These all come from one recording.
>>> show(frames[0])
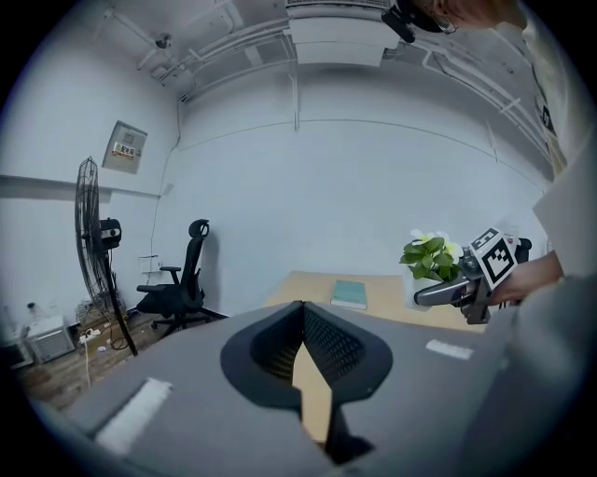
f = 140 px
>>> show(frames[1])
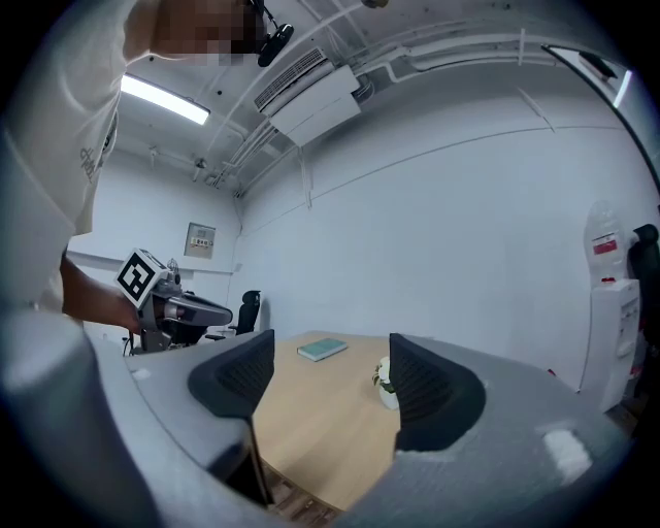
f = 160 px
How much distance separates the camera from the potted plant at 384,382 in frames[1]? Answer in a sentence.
In camera coordinates, the potted plant at 384,382 in frames[1] has a depth of 33 cm.
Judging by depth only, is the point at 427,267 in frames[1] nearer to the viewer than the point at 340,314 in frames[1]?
Yes.
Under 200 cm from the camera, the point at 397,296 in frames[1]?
Yes.
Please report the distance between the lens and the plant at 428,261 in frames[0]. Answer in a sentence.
Looking through the camera, the plant at 428,261 in frames[0] is about 17 cm away.
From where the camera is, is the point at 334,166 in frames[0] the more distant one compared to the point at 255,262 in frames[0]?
No.
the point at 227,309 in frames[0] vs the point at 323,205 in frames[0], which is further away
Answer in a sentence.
Ranking the point at 227,309 in frames[0] and the point at 323,205 in frames[0] by depth, the farther comes out as the point at 227,309 in frames[0].
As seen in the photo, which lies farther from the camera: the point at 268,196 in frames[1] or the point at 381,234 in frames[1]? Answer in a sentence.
Given the point at 268,196 in frames[1] and the point at 381,234 in frames[1], the farther one from the lens is the point at 268,196 in frames[1].
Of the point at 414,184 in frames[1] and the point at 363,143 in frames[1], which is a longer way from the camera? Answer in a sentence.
Out of the point at 414,184 in frames[1] and the point at 363,143 in frames[1], the one further from the camera is the point at 363,143 in frames[1].
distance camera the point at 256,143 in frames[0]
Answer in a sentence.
The z-distance from the camera to the point at 256,143 in frames[0] is 118 cm.
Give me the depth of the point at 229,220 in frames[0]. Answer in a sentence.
Seen from the camera, the point at 229,220 in frames[0] lies at a depth of 126 cm.
